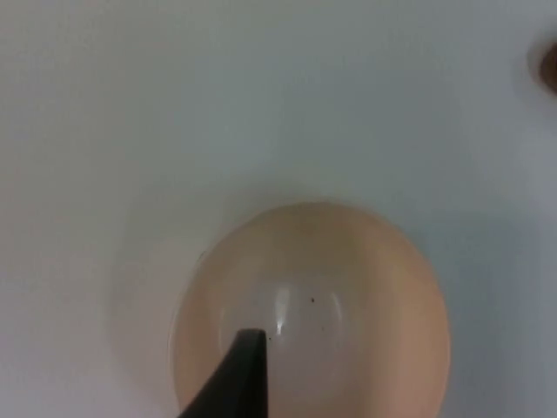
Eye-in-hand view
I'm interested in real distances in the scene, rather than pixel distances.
- Could you work out the distance between point (252, 313) and point (542, 299)? No need to be exact.
- 0.22 m
- How far back from the lens is point (243, 234)? No need to be exact.
- 0.32 m
- distance camera point (126, 303)
No need to be exact.
- 0.30 m
- How far is point (90, 303) to point (379, 271)? No need to be exact.
- 0.17 m
- Which of the two, point (252, 313) or point (542, 299), is further from the camera?
- Point (542, 299)
- how far away is point (461, 278) from the camera in this shot
No need to be exact.
- 0.37 m
